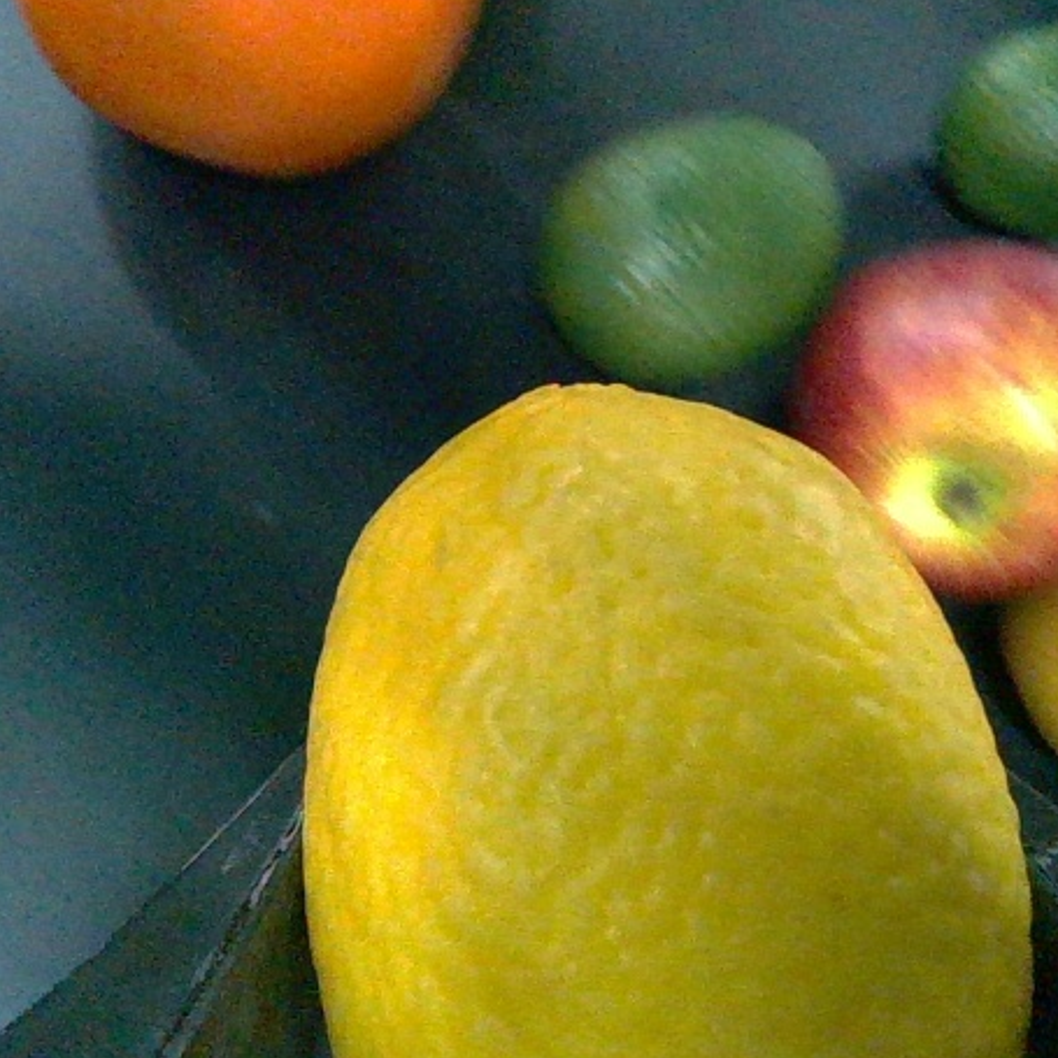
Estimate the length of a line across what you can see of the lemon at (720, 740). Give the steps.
True size ≈ 5.5 cm
Endpoints: (308, 740), (994, 740)
Apparent size = 994 − 308 = 686 px
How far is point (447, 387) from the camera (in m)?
0.203
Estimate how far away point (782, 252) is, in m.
0.200
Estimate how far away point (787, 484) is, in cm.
7.5
